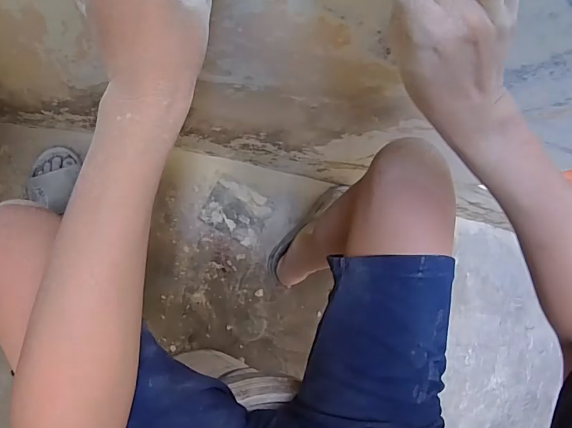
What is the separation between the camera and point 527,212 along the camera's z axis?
11.42 inches

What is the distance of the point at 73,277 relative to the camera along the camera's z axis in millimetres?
231

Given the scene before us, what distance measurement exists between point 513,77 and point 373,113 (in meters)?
0.211

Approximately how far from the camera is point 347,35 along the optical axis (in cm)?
37.8

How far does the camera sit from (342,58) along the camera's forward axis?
427 millimetres

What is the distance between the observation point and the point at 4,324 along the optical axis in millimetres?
262

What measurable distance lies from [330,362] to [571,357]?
263 mm

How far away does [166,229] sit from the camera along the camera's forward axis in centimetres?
84.4

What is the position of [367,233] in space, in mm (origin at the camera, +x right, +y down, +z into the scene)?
(90, 21, 475)

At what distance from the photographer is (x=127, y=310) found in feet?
0.844

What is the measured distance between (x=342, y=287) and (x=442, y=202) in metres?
0.149

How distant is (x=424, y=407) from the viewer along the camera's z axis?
0.428 meters

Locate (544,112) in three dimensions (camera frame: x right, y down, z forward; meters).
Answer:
(0.319, -0.124, 0.455)

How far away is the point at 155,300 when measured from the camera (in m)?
0.823

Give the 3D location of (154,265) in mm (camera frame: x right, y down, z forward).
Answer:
(-259, 102, 831)

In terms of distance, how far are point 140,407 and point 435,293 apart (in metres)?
0.312
